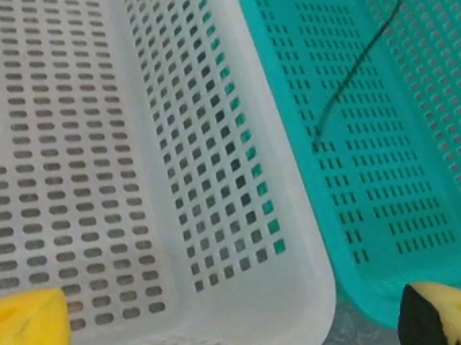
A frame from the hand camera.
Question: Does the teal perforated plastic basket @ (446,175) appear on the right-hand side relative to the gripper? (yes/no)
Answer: Yes

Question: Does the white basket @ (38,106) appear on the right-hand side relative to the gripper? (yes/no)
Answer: No

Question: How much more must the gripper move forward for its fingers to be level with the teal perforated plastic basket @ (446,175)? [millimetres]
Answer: 332mm ahead.

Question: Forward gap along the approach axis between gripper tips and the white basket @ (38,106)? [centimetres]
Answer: 24.0cm along the approach axis.

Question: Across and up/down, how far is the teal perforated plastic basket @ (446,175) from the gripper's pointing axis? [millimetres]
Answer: It's 189mm to the right and 180mm down.

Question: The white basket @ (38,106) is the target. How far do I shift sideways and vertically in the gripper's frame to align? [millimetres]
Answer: Go 126mm to the left and 72mm down.

